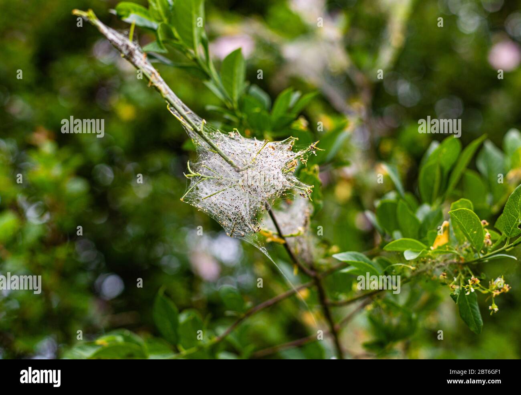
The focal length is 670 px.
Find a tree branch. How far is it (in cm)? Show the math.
Location: (152, 76)
Endpoints: (77, 9), (236, 167)
Size in pixels = √((236 − 77)² + (167 − 9)²) = 224 px
Actual size ≈ 15.6 cm
Distance = focal length × actual size ÷ size in pixels = 670 × 15.6 ÷ 224 = 46.7 cm
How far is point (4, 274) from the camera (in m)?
0.709
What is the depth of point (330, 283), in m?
0.569
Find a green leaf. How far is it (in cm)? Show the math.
Location: (463, 163)
Endpoints: (446, 193), (483, 134)
Size in pixels = √((483 − 446)² + (193 − 134)²) = 70 px
Actual size ≈ 5.7 cm
Distance = focal length × actual size ÷ size in pixels = 670 × 5.7 ÷ 70 = 54.6 cm
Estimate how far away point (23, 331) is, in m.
0.749
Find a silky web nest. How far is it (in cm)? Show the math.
Location: (241, 177)
Endpoints: (188, 161), (309, 198)
Size in pixels = √((309 − 188)² + (198 − 161)²) = 127 px
Actual size ≈ 8.8 cm
Distance = focal length × actual size ÷ size in pixels = 670 × 8.8 ÷ 127 = 46.4 cm
